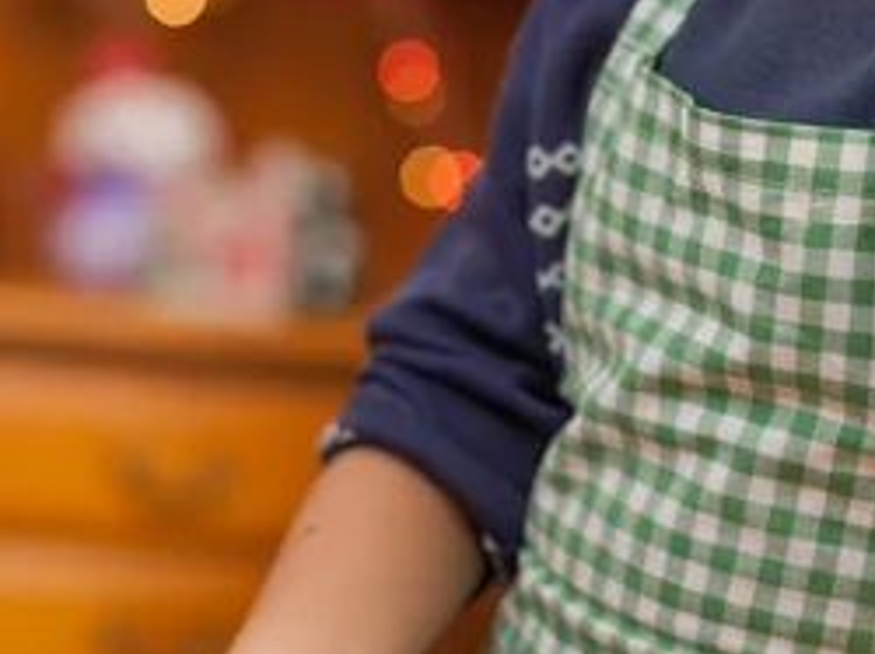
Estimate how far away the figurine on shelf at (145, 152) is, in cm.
284.4
